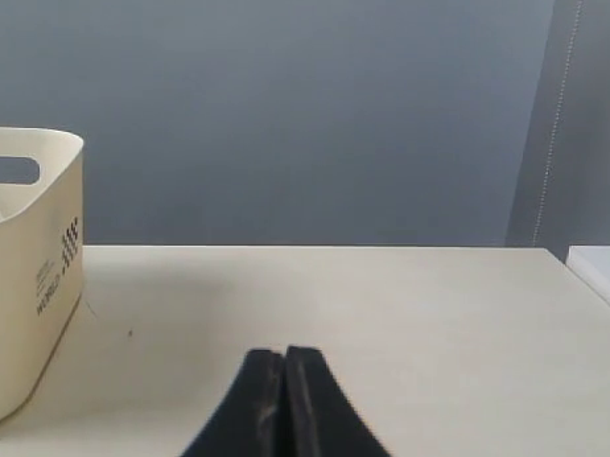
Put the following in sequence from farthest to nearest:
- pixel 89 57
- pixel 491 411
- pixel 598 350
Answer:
pixel 89 57
pixel 598 350
pixel 491 411

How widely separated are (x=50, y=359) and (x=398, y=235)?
67.7 cm

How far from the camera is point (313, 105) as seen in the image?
973mm

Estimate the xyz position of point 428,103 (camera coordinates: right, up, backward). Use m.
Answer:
(0.188, 0.190, -0.997)

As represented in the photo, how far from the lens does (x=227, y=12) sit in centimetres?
90.9

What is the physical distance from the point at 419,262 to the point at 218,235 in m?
0.420

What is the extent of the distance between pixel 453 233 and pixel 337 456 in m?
1.036

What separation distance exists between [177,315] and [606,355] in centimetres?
36.9

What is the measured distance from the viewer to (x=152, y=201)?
1.001m

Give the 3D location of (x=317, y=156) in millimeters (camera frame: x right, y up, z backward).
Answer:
(19, 112, -1006)

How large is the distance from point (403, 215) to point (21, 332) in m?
0.726

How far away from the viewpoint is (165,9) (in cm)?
89.8

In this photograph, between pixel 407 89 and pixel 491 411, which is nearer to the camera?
pixel 491 411

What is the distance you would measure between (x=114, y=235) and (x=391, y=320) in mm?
574

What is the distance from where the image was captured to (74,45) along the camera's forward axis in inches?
35.56

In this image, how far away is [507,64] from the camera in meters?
0.995

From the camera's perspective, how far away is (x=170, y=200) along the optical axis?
1003 millimetres

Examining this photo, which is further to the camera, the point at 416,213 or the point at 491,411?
the point at 416,213

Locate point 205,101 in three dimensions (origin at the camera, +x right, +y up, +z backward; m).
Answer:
(-0.146, 0.187, -0.951)

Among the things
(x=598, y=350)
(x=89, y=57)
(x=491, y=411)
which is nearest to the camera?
(x=491, y=411)

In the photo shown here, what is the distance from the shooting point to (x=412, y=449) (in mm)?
437

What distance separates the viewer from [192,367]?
506 mm
